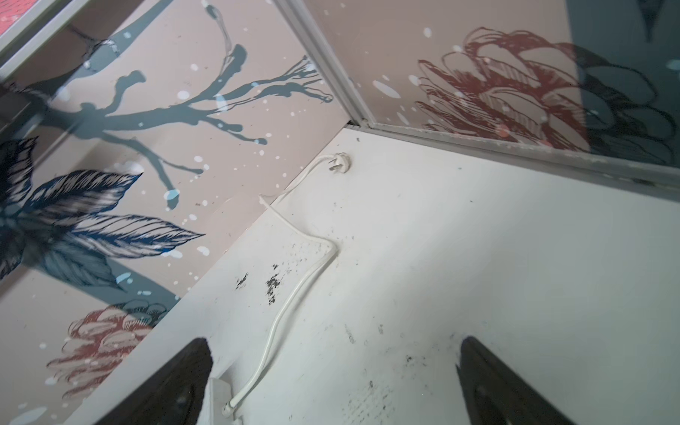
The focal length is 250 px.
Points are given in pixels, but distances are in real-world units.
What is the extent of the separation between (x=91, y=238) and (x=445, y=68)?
0.666 m

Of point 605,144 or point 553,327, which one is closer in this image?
point 553,327

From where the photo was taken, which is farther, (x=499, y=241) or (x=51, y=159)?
(x=51, y=159)

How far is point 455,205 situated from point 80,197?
24.57 inches

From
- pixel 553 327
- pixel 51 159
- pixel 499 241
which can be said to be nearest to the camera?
pixel 553 327

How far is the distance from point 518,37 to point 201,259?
63.6cm

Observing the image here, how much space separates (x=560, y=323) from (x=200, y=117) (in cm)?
57.3

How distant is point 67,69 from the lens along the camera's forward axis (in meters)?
0.388

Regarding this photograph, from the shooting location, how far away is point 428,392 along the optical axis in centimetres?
18.0

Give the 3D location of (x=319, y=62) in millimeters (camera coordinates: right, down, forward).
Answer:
(-42, -292, 513)

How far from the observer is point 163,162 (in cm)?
48.4

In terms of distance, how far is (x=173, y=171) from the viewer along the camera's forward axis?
0.497m

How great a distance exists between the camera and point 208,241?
566mm

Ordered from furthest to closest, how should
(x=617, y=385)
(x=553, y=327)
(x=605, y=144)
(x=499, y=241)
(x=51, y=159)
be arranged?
(x=51, y=159) > (x=605, y=144) > (x=499, y=241) > (x=553, y=327) > (x=617, y=385)

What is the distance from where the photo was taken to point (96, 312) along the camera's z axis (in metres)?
0.521

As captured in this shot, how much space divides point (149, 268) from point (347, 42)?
580 mm

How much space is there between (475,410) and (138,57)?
596 mm

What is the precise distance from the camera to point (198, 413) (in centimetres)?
8.7

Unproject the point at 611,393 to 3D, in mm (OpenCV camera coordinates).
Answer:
(138, 86, 133)

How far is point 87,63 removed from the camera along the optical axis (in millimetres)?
395

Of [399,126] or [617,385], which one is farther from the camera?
[399,126]

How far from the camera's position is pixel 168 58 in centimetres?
43.3

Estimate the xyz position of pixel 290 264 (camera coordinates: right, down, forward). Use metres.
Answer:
(-0.073, 0.071, 0.371)
